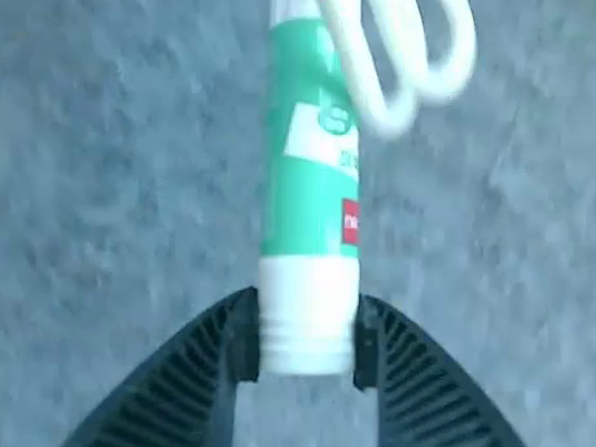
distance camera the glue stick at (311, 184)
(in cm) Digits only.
11.9

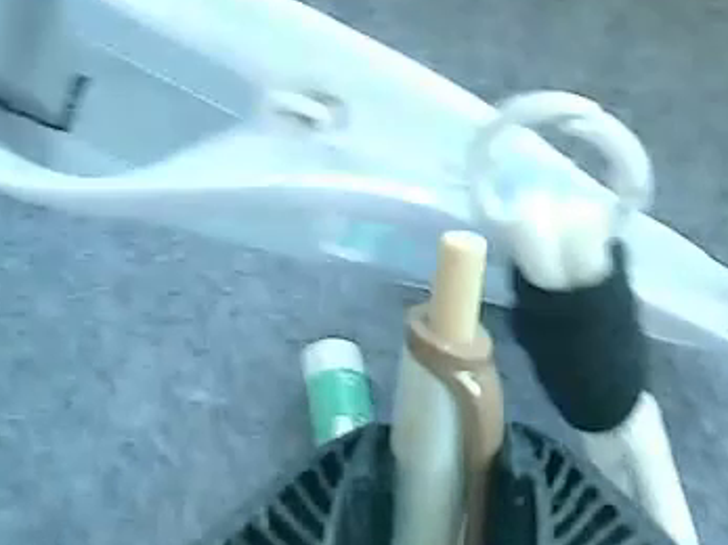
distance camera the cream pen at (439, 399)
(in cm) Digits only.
12.2

